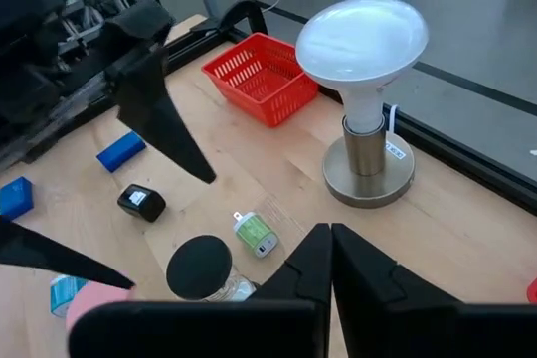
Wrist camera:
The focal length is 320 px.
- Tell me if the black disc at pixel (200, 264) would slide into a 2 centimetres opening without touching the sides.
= No.
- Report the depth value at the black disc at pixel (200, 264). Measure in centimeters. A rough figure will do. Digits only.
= 22
